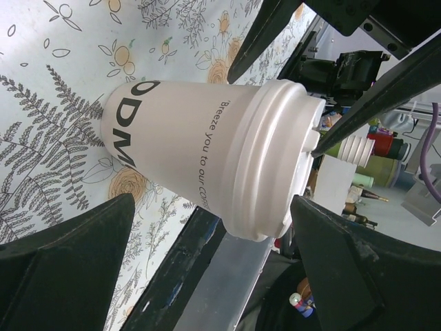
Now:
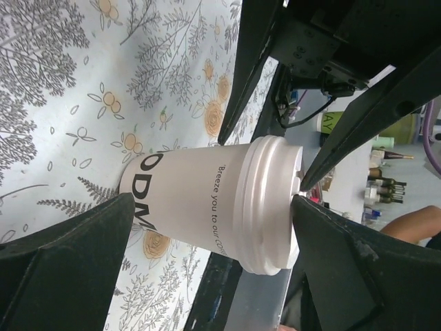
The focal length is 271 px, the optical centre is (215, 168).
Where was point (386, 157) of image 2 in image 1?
[363, 195]
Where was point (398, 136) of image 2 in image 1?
[378, 177]
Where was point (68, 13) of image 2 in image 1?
out of view
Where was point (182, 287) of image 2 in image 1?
[142, 256]
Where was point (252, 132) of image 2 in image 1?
hidden
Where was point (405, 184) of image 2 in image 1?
[376, 224]
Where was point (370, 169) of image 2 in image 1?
[346, 203]
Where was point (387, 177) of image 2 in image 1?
[360, 214]
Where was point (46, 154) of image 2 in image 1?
[10, 12]
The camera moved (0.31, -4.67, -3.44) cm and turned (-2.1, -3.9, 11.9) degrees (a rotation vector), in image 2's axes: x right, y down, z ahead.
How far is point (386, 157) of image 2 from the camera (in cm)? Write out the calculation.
Same point in image 1: (363, 195)
Lens distortion: small
Without the rotation = (363, 195) rotated by (2.1, 3.9, -11.9) degrees = (389, 152)
Parallax in y = 152 - 157 = -5 px, too small to triangulate
Estimated depth ≈ 244.1 cm
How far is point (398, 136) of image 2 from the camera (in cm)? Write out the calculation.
Same point in image 1: (378, 177)
Lens distortion: small
Without the rotation = (378, 177) rotated by (2.1, 3.9, -11.9) degrees = (402, 130)
Parallax in y = 130 - 136 = -6 px, too small to triangulate
Estimated depth ≈ 243.2 cm
